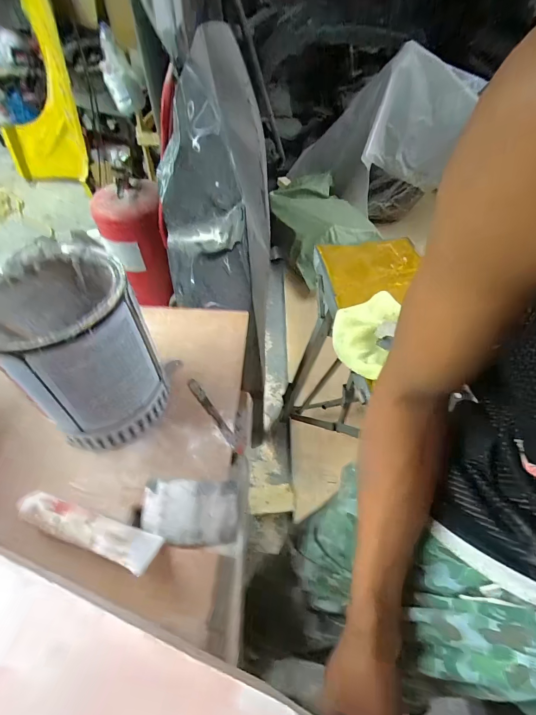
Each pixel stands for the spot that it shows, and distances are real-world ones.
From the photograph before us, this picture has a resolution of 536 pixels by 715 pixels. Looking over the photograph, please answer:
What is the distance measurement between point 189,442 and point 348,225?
1.58 meters

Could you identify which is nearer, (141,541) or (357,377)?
(141,541)

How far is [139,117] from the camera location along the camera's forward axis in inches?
73.22

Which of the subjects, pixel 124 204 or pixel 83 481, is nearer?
pixel 83 481

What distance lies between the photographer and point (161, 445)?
1.600 feet

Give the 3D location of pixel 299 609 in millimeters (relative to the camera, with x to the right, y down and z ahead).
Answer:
(37, 295, 419)

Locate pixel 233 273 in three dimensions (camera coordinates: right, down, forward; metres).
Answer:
(-0.086, -0.212, 0.907)

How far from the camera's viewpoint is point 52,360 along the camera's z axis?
1.135 ft

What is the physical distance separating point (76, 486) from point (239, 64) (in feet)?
5.61

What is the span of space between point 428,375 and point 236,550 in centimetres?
28.8

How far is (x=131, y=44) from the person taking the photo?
5.709ft

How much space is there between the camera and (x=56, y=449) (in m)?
0.48

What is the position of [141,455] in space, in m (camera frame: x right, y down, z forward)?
(-0.168, 0.130, 0.477)

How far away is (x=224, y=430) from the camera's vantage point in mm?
500

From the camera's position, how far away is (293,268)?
1.83 m

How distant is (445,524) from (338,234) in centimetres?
154.2

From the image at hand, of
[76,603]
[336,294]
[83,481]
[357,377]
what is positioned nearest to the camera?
[76,603]

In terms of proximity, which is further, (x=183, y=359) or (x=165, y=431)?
(x=183, y=359)

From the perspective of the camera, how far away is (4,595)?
25.9cm

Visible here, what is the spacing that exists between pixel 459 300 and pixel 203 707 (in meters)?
0.30

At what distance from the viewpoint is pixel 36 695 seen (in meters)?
0.22

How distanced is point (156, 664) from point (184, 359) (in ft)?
1.34

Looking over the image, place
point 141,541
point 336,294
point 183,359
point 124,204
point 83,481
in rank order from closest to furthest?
point 141,541
point 83,481
point 183,359
point 336,294
point 124,204
